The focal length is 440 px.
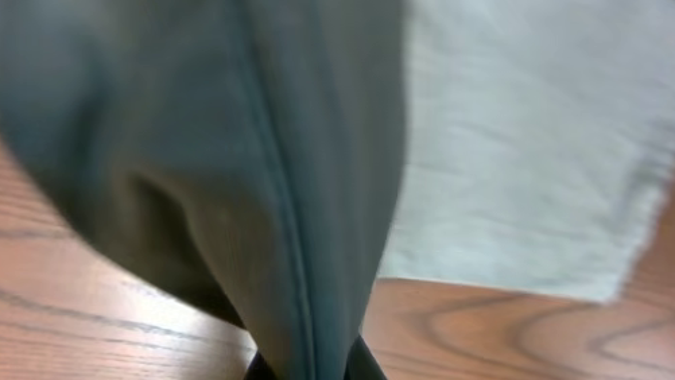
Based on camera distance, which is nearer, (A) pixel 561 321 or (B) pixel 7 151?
(B) pixel 7 151

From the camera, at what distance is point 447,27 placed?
12.85 inches

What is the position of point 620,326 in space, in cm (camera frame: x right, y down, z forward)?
(27.9, 13.5, 44.2)

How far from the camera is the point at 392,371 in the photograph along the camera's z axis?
39.8 centimetres

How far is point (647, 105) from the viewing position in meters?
0.381

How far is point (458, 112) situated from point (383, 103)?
0.063m

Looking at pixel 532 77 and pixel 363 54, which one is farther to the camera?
pixel 532 77

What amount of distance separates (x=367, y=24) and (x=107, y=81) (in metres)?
0.182

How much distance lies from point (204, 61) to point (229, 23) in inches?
1.17

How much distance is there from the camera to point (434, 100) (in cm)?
34.0

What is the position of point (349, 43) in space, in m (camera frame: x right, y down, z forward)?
(0.008, -0.103, 0.309)

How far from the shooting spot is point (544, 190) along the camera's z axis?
1.254ft

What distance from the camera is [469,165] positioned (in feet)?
1.183

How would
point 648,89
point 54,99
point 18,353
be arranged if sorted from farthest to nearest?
point 648,89 > point 18,353 > point 54,99

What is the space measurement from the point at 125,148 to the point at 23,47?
89 mm

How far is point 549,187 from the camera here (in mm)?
382

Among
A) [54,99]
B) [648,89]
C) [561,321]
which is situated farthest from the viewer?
[561,321]

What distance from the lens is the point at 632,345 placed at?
45.2cm

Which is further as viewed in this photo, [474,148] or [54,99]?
[474,148]

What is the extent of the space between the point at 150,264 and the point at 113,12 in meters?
0.177

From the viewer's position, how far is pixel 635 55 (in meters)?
0.367

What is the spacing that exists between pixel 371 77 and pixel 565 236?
0.231m

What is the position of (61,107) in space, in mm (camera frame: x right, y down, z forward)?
(-187, -56, 284)
